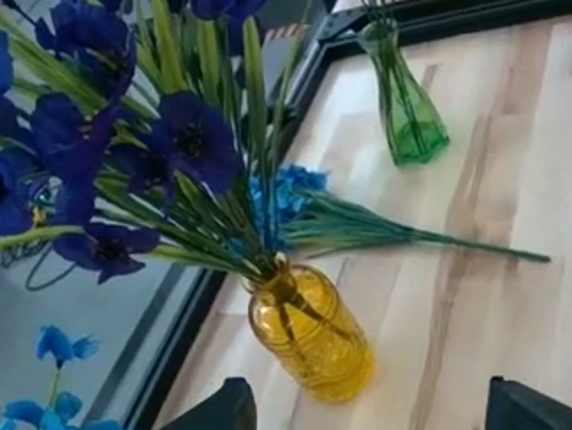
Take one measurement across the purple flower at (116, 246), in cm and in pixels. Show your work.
Real size ≈ 2.9 cm
Endpoints: (73, 260), (157, 233)
Size in the image = √((157 − 73)² + (260 − 233)²) = 88 px
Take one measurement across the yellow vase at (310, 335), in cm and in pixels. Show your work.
Real size ≈ 6.0 cm
Endpoints: (282, 362), (344, 304)
Size in the image = √((344 − 282)² + (362 − 304)²) = 85 px
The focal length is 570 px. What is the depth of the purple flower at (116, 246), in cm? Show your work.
Depth = focal length × real size / size in the image = 570 × 2.9 / 88 = 18.8 cm
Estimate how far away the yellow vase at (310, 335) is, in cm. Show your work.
Depth = focal length × real size / size in the image = 570 × 6.0 / 85 = 40.2 cm
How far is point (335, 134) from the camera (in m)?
0.64
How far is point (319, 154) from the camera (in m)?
0.63
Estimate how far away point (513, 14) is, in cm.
61.7
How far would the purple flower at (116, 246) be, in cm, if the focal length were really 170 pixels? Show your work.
Depth = focal length × real size / size in the image = 170 × 2.9 / 88 = 5.6 cm
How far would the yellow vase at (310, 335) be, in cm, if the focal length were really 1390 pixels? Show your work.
Depth = focal length × real size / size in the image = 1390 × 6.0 / 85 = 98.1 cm
